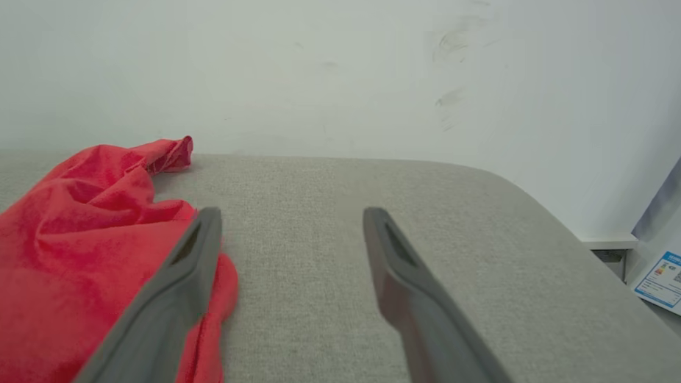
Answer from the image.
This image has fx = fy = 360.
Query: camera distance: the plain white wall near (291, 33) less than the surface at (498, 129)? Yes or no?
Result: yes
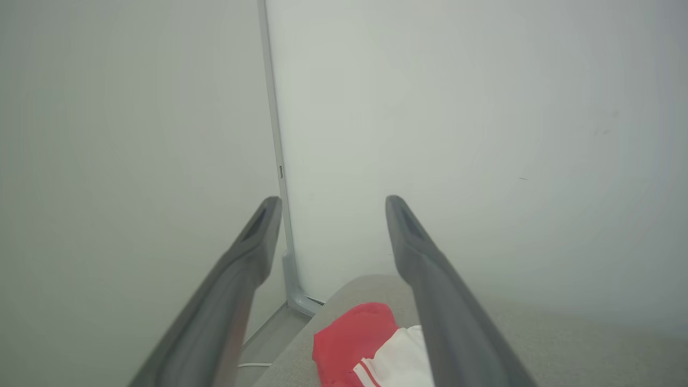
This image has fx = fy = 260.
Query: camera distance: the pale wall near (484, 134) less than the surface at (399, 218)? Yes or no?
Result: no
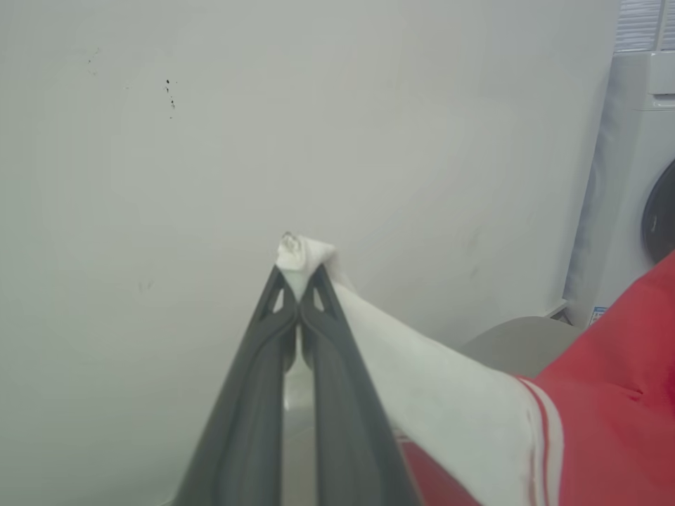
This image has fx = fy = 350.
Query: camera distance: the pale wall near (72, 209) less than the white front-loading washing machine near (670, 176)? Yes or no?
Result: yes
